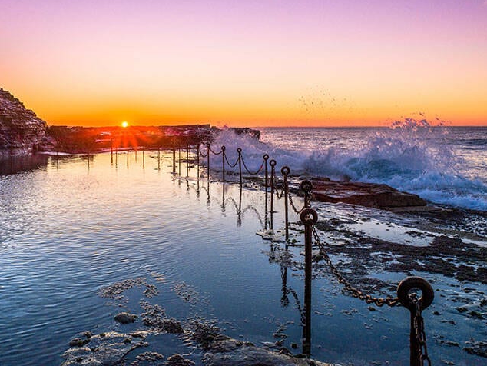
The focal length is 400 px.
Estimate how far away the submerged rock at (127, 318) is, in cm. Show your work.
Edges: (113, 318), (137, 318)
Real size: about 27.6 cm
Apparent size = 137 - 113 = 24 px
Distance from the camera = focal length * real size / apparent size = 400 * 27.6 / 24 = 460.0 cm
